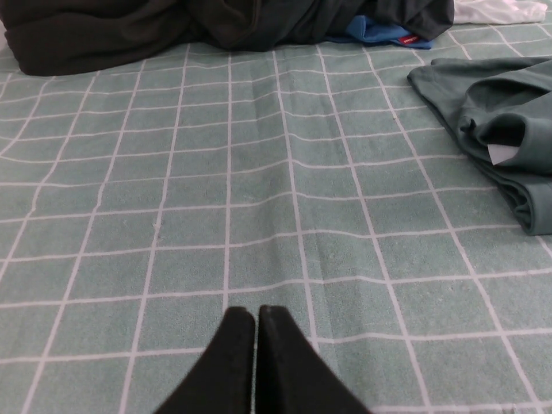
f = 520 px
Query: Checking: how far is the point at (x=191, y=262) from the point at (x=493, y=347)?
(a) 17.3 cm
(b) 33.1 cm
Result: a
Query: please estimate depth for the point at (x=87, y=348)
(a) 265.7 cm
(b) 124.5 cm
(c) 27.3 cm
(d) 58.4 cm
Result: c
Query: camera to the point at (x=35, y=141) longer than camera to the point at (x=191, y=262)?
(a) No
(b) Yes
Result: b
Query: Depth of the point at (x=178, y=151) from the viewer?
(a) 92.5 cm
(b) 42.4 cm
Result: b
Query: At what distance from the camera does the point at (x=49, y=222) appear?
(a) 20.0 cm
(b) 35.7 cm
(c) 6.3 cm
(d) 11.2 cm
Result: b
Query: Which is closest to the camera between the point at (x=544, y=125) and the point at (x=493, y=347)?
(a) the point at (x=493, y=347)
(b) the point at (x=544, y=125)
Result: a
